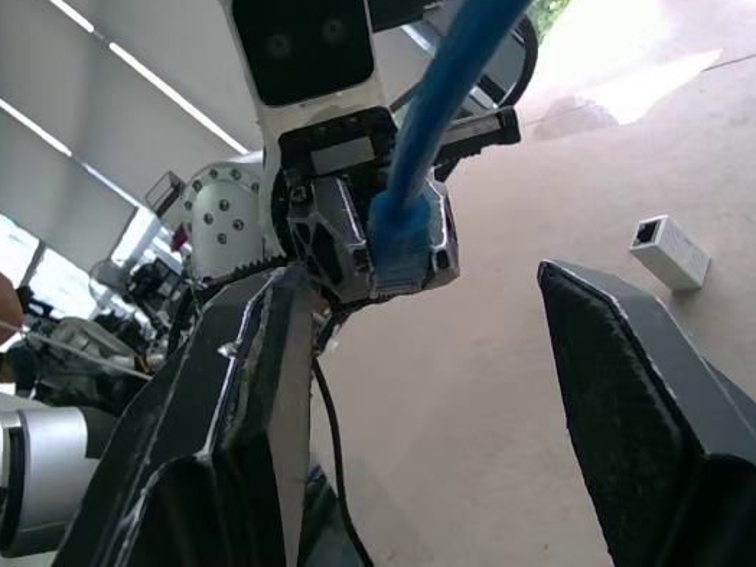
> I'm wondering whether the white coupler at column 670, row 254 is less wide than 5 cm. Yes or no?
yes
